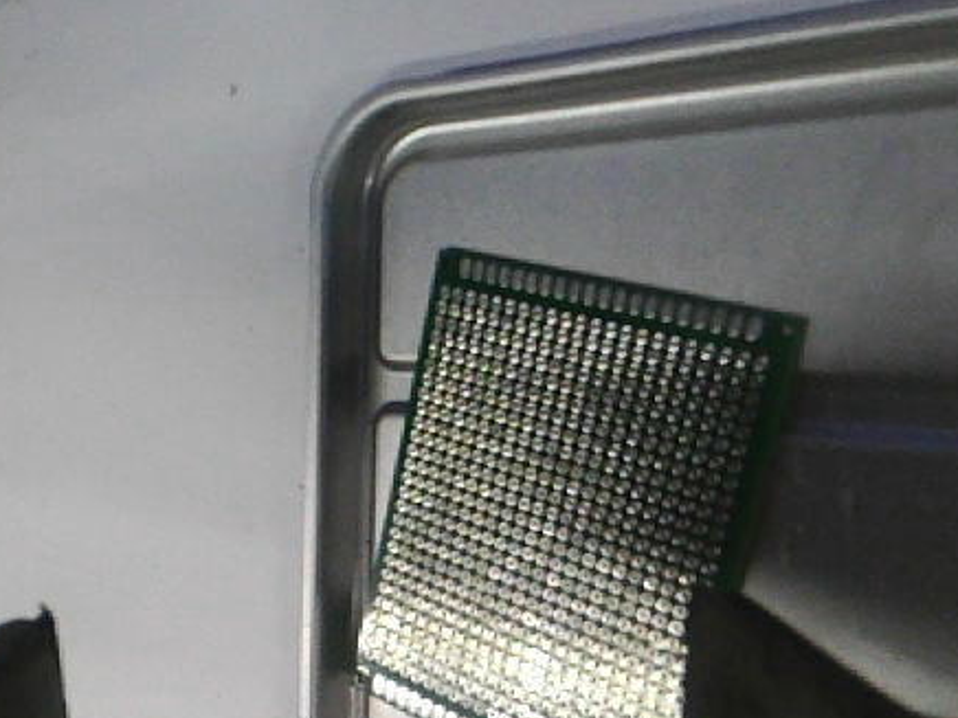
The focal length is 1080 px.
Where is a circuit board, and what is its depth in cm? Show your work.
Pixel: (594, 418)
Endpoints: (395, 494), (739, 582)
Span in pixels = √((739 - 395)² + (582 - 494)²) = 355 px
Real span ≈ 5.9 cm
Depth = focal length · real span / span in pixels = 1080 · 5.9 / 355 = 17.9 cm
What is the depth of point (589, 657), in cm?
16.8
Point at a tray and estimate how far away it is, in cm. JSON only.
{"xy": [844, 165], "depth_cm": 14.8}
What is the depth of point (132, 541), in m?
0.24
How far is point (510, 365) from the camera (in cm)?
17.6
